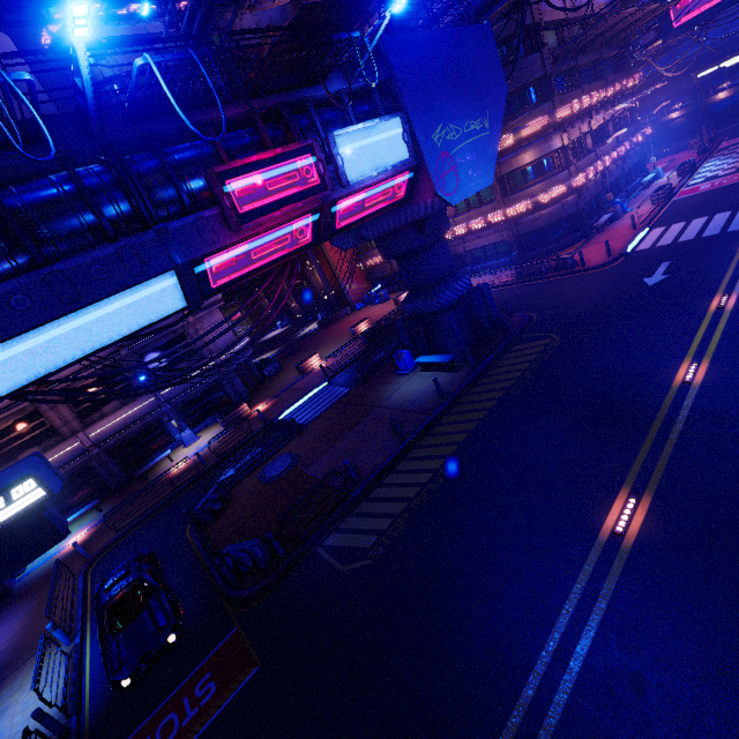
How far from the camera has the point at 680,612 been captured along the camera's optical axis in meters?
6.77

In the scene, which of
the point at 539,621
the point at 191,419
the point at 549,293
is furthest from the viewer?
the point at 191,419

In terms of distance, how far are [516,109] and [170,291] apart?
28.0 m

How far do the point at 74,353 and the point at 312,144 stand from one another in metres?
8.60

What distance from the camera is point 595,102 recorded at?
93.5ft

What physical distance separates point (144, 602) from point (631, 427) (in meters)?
15.9

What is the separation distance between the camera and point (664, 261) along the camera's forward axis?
64.9 ft

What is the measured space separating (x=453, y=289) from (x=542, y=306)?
6.07 m

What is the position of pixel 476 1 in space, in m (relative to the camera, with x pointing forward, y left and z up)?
(17.64, -5.10, 17.56)

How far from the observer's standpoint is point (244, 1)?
20.4m

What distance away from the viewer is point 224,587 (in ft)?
40.6

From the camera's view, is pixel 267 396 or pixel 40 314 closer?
pixel 40 314

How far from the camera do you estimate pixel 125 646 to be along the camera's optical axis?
34.9 ft

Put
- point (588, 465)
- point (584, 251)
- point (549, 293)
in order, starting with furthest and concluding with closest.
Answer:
1. point (584, 251)
2. point (549, 293)
3. point (588, 465)

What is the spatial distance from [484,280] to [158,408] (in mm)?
26554

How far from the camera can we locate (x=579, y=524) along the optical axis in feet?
29.8

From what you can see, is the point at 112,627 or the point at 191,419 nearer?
the point at 112,627

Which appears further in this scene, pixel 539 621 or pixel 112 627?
pixel 112 627

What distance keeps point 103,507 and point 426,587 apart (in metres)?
23.9

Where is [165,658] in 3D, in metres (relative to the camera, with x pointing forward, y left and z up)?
(11.07, 6.11, -8.67)

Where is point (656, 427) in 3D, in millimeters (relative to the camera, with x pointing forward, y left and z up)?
(10586, -8221, -1671)

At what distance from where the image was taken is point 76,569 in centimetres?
1805

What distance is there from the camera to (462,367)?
61.8 ft
